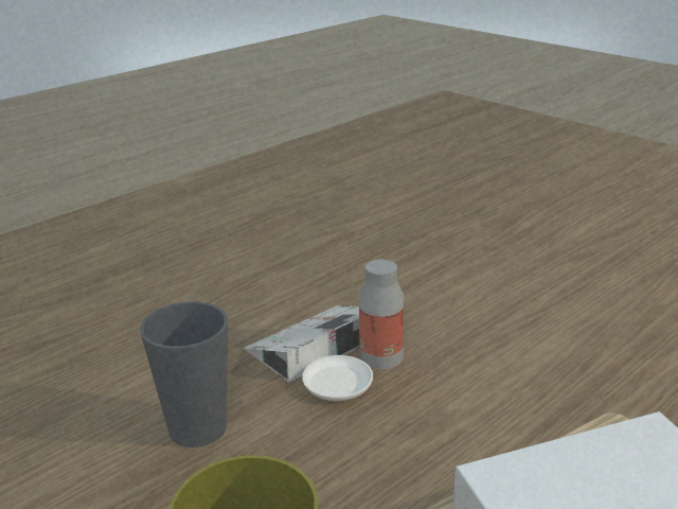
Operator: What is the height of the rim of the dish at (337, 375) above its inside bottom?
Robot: 0.9 centimetres
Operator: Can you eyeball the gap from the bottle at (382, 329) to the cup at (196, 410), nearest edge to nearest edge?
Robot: 14.4 centimetres
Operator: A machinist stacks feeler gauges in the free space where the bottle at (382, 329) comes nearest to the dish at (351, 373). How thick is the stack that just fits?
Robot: 0.8 centimetres
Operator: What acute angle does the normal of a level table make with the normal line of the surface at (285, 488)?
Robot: 90 degrees
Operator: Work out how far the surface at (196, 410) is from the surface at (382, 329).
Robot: 19.7 centimetres
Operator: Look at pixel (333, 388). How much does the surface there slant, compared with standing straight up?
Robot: 90 degrees
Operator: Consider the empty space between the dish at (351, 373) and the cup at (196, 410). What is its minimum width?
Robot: 7.8 centimetres
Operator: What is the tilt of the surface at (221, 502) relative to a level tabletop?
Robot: 89 degrees
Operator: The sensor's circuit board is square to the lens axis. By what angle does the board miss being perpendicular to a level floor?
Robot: 27 degrees
